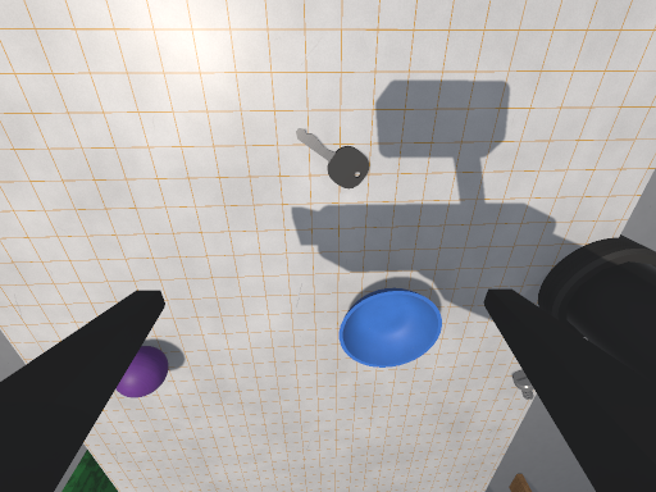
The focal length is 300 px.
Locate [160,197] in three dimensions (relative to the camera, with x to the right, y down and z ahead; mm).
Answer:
(-111, -32, 198)

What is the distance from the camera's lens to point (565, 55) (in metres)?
0.171

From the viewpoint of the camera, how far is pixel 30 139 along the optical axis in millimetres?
176

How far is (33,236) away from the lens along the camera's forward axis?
0.675 ft

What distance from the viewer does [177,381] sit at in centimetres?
28.5

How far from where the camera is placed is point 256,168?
0.192 metres

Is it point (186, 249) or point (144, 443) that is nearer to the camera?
point (186, 249)

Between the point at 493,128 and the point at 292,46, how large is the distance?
132mm

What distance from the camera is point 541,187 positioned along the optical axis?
21.0 centimetres

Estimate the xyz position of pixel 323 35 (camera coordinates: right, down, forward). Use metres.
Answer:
(-0.002, -0.114, 0.160)

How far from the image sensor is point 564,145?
0.196 metres

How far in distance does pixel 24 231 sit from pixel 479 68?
0.312 m

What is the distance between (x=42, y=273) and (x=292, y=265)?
185 millimetres

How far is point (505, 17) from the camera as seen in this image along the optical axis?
6.32 inches

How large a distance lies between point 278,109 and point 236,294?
14.3cm

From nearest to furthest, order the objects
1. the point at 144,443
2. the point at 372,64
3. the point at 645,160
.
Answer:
the point at 372,64 < the point at 645,160 < the point at 144,443

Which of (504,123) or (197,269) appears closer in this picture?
(504,123)
